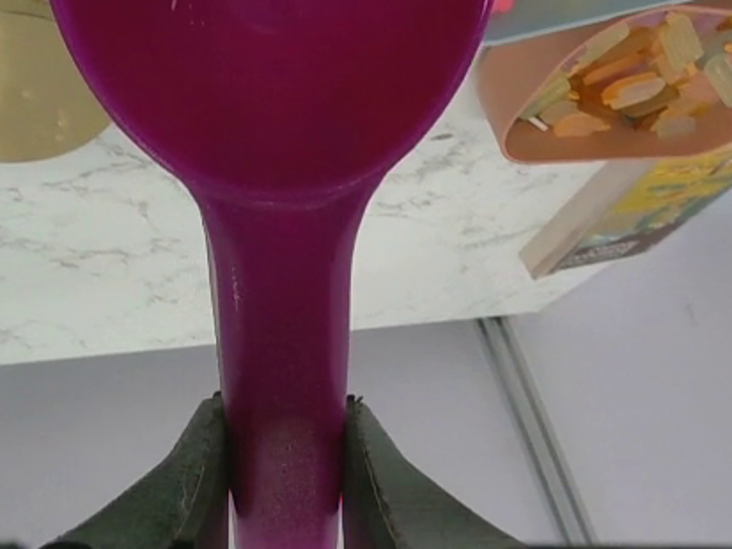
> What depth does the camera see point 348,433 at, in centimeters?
12.1
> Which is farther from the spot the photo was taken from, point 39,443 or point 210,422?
point 39,443
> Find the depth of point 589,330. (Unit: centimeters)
74.8
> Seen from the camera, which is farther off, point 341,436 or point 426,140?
point 426,140
